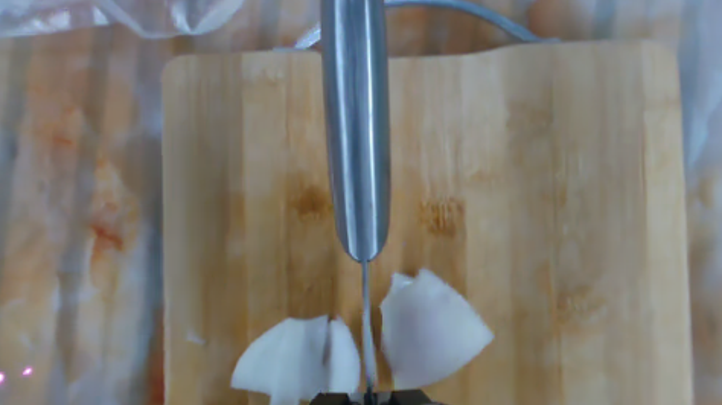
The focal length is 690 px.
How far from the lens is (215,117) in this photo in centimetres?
31.7

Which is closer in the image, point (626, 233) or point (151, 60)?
point (626, 233)

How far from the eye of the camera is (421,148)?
1.017 feet

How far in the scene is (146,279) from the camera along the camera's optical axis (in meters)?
0.33

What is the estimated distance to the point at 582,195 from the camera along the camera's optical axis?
0.30 m

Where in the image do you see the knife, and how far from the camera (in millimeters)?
(357, 104), 161 millimeters

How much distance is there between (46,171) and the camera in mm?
337

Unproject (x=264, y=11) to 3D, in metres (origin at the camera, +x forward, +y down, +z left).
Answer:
(0.334, -0.092, 0.046)

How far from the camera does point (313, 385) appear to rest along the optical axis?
11.74 inches

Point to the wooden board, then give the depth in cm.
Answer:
(552,197), 30.5 cm

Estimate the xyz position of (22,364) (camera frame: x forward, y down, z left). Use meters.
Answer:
(0.334, 0.078, 0.163)

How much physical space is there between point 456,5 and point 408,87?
0.05m

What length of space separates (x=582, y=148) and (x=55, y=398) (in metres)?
0.27

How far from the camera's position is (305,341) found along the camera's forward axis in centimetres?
30.1

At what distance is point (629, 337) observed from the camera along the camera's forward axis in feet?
0.98

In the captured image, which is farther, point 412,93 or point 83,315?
point 83,315

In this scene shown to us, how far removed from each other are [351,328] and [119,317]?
4.47 inches

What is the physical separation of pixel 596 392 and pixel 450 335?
0.07 m
